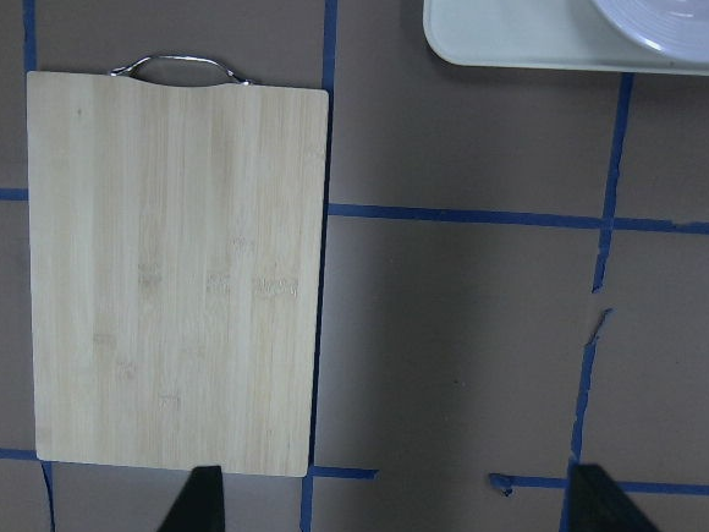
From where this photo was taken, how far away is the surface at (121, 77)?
It's 45 cm away.

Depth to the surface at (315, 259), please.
Approximately 47 cm.

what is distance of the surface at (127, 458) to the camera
About 49 cm from the camera.

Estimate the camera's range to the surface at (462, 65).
The camera is 46 cm from the surface at (462, 65).

